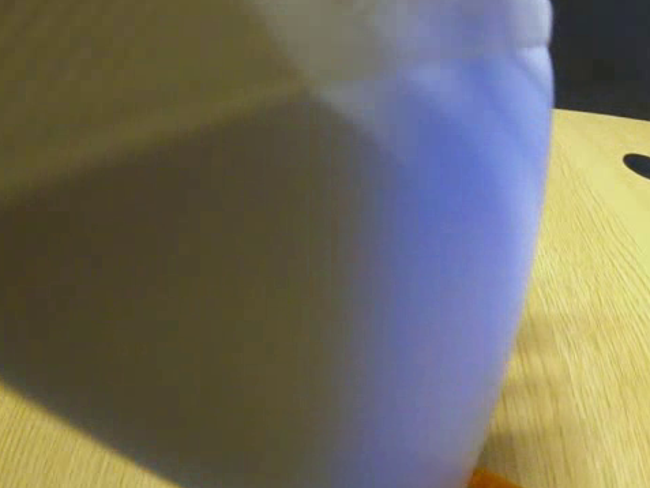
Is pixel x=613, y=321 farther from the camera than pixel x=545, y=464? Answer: yes
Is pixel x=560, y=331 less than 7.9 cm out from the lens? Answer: no
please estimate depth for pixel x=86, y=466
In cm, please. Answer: 16
